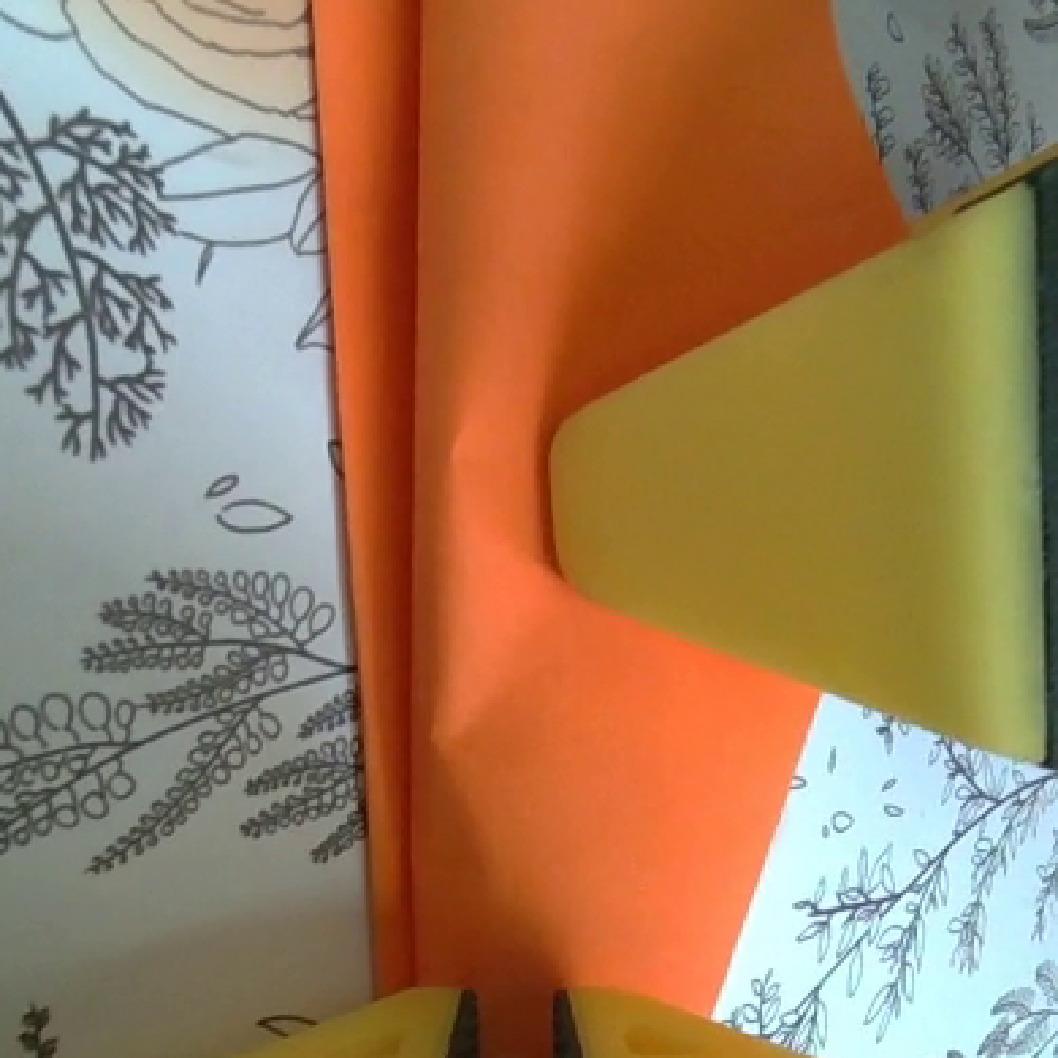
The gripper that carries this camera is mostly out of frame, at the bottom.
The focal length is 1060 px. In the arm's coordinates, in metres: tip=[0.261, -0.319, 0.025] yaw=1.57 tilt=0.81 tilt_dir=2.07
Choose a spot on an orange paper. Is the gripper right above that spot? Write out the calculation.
Orange paper: at (557, 237)
Spot straight below the gripper: (488, 1017)
Error right in the image ≈ 0.005 m
Error up in the image ≈ 0.068 m
Image right, in the arm's axes = (cos(yaw), sin(yaw)) = (cos(1.57), sin(1.57)) = (0.001, 1.000)
Image up, in the arm's axes = (-sin(yaw), cos(yaw)) = (-1.000, 0.001)
Move = error right × image right + error up × image up = 0.005 × (0.001, 1.000) + 0.068 × (-1.000, 0.001) = (-0.068, 0.005) m
Goal = tip + move = (0.261, -0.319) + (-0.068, 0.005) = (0.193, -0.314) m
Distance to move = √((-0.068)² + 0.005²) = 0.068 m
Lined up (within 0.02 m)? 0.068 ≥ 0.02, so no
